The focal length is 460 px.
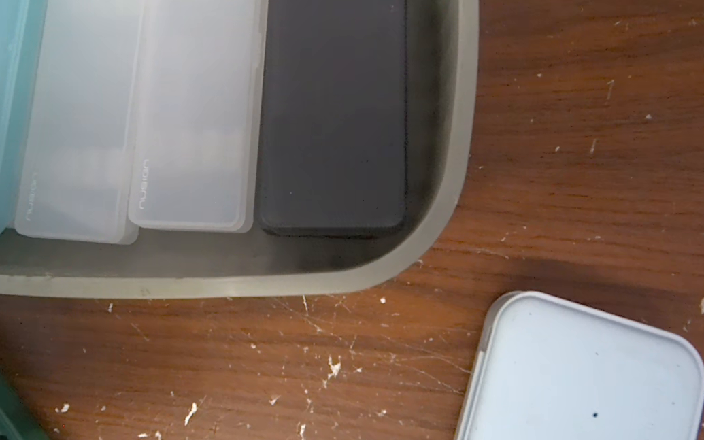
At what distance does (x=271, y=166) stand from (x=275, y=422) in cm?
13.4

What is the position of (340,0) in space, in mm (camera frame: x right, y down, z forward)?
(-8, -104, 238)

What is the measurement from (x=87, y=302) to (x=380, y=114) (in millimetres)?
209

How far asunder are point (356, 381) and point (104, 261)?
0.167 m

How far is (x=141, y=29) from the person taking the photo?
0.269 meters

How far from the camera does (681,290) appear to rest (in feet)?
0.835

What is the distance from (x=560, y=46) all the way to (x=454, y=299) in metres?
0.144

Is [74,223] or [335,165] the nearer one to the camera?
[335,165]

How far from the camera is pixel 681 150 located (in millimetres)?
266

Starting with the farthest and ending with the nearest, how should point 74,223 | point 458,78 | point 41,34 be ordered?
1. point 41,34
2. point 74,223
3. point 458,78

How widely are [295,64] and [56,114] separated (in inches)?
6.14

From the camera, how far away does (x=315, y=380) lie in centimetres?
25.5

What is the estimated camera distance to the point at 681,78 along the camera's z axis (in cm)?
27.2

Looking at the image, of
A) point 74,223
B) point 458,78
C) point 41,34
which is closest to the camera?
point 458,78

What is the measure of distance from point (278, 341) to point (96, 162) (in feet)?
0.482

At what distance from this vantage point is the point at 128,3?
27.2 centimetres

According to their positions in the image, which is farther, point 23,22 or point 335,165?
point 23,22

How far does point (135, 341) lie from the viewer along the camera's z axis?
0.263 m

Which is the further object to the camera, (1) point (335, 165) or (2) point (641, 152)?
(2) point (641, 152)

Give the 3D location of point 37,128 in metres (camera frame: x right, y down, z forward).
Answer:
(-0.196, -0.053, 0.259)

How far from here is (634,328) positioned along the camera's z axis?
226 mm

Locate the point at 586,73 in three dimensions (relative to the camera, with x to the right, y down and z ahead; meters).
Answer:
(0.124, -0.074, 0.275)

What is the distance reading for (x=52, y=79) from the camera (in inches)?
10.39
